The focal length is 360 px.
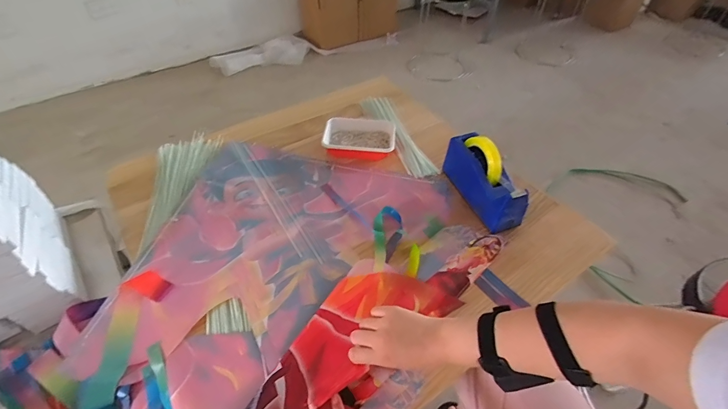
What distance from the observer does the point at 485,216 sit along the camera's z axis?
712 mm

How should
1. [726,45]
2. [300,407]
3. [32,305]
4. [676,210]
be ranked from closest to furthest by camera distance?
[300,407] < [32,305] < [676,210] < [726,45]

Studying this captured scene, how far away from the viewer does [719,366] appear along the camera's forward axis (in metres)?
0.25

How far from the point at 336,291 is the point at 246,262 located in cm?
17.1

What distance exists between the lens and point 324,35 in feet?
7.70

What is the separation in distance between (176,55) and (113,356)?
229.3 centimetres

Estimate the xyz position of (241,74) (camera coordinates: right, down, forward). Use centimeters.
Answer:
(-71.0, -75.1, 208.6)

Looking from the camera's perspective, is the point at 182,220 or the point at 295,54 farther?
the point at 295,54

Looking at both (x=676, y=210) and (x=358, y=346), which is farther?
(x=676, y=210)

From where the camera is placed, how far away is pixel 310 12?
2309 millimetres

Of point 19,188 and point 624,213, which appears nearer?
point 19,188

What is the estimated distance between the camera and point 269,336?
21.75 inches

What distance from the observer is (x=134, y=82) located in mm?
2009

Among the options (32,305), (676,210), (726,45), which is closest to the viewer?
(32,305)

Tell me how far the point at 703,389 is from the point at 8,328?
0.89 m

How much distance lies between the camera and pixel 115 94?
197.1 cm

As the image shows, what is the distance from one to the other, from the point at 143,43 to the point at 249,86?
2.579 ft

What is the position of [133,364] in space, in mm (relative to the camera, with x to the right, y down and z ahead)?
(-343, 239, 538)

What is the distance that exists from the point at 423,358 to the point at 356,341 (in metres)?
0.09

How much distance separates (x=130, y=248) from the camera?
2.285ft

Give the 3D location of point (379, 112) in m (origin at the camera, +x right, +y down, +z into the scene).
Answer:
(0.041, -0.249, 0.974)

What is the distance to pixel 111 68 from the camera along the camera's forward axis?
232.3 centimetres

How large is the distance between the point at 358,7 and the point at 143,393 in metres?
2.34
